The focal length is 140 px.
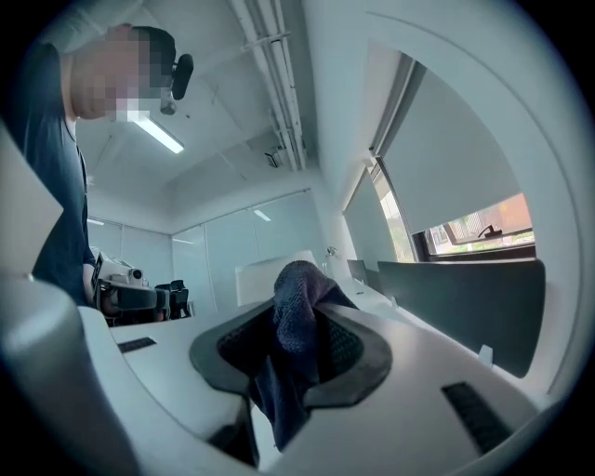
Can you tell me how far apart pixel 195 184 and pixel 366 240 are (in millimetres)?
3953

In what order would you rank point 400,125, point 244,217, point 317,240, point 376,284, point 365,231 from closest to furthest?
point 400,125
point 376,284
point 365,231
point 317,240
point 244,217

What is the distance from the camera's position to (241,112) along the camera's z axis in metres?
1.951

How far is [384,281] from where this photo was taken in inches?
30.04

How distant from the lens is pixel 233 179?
9.424ft

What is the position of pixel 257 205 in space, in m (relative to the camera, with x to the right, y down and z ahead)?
(-0.777, -0.596, 2.731)

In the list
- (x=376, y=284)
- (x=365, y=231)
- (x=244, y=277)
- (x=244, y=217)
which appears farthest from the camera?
(x=244, y=217)

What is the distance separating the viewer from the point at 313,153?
269.8 centimetres

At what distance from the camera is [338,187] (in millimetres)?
1615

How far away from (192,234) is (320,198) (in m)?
3.008

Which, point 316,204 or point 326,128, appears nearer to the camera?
point 326,128

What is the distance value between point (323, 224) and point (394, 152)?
1.827m

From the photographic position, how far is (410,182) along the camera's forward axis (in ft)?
2.118

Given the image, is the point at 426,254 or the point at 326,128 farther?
the point at 326,128

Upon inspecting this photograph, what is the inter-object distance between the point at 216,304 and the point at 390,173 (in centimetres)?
347.4

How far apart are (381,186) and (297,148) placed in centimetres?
164.8

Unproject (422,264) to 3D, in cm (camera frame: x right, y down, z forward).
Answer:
(44.1, 10.2, 39.0)

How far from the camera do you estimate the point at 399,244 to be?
0.905 metres

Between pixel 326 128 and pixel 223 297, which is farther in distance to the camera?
pixel 223 297

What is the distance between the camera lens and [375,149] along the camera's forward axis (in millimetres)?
846

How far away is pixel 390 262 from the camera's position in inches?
25.30

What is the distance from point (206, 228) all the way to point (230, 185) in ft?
3.598

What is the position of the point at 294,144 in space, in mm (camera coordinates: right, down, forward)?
(-39, -1469, 2034)
